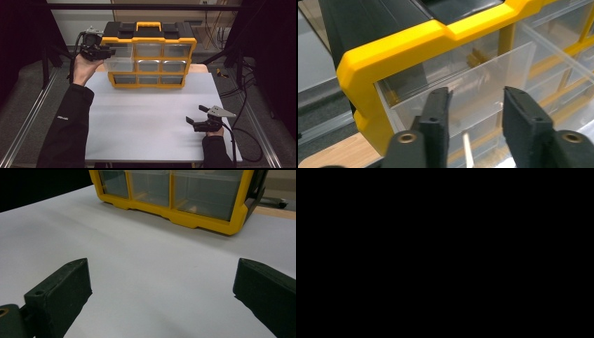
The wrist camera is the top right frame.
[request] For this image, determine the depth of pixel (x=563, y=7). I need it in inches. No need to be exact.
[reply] approx. 7 in
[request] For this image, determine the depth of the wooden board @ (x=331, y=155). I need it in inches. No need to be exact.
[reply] approx. 18 in
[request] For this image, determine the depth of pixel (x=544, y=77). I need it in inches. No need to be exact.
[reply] approx. 6 in
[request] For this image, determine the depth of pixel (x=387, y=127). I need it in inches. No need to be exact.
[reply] approx. 6 in
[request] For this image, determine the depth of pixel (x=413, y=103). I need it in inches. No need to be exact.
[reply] approx. 5 in
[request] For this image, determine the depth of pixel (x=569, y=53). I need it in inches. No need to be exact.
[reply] approx. 10 in
